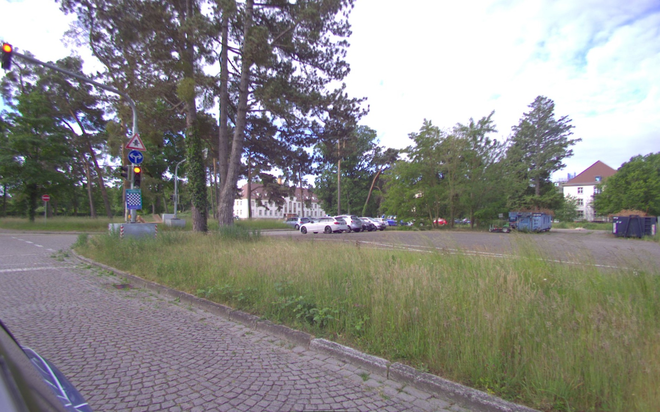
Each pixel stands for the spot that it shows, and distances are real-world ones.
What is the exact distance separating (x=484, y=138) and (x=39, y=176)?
4305cm

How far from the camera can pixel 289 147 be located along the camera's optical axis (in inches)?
791

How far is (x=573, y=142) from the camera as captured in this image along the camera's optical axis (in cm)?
7417

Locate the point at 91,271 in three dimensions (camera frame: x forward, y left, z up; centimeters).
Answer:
(976, 664, -185)

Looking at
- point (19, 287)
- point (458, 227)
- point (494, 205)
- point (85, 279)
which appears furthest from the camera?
point (458, 227)

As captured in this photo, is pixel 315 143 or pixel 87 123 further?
pixel 87 123

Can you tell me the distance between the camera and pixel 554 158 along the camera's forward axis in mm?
73777

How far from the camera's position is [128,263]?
31.4 feet

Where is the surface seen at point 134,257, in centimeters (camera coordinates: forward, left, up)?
(1002, 556, -150)

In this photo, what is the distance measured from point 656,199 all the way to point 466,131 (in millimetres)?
52246

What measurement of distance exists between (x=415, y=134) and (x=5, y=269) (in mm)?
30395

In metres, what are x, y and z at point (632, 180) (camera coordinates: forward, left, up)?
(59.57, -53.42, 4.21)

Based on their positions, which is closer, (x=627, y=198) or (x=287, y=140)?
(x=287, y=140)

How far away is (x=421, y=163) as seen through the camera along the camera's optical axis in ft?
105

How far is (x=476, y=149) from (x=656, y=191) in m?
51.1

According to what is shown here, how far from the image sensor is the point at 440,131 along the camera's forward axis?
32427 millimetres

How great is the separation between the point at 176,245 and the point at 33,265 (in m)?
4.30

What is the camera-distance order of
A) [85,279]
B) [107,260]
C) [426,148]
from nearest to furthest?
[85,279] < [107,260] < [426,148]

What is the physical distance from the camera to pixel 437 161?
30487 millimetres

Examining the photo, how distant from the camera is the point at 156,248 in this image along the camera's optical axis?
11.7 metres

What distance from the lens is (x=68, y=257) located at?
12509 millimetres

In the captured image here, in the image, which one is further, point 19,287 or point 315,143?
point 315,143

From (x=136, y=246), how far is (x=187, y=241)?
3.79 meters
